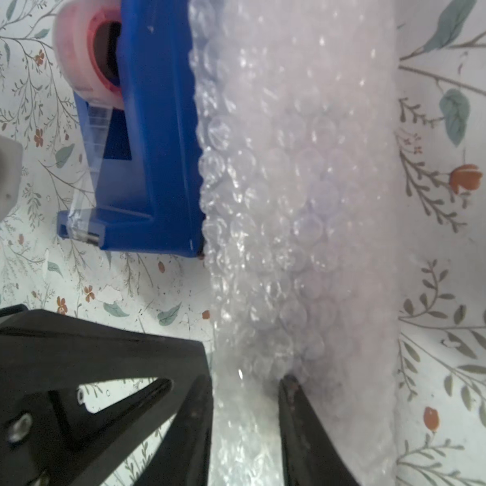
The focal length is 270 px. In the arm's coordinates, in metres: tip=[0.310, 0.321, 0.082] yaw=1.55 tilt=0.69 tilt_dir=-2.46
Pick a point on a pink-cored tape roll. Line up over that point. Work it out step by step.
Pink-cored tape roll: at (88, 21)
Spot straight below the gripper: (256, 384)
Gap right in the picture ≈ -0.071 m
Gap up in the picture ≈ 0.139 m
Picture right, in the arm's axes = (cos(yaw), sin(yaw)) = (cos(1.55), sin(1.55)) = (0.021, 1.000)
Picture up, in the arm's axes = (-sin(yaw), cos(yaw)) = (-1.000, 0.021)
Move = gap right · picture right + gap up · picture up = -0.071 · (0.021, 1.000) + 0.139 · (-1.000, 0.021) = (-0.140, -0.068) m
New position = tip + move = (0.310, 0.321) + (-0.140, -0.068) = (0.170, 0.253) m
Length of the move = √((-0.140)² + (-0.068)²) = 0.156 m
Already lined up (within 0.02 m)? 0.156 ≥ 0.02, so no
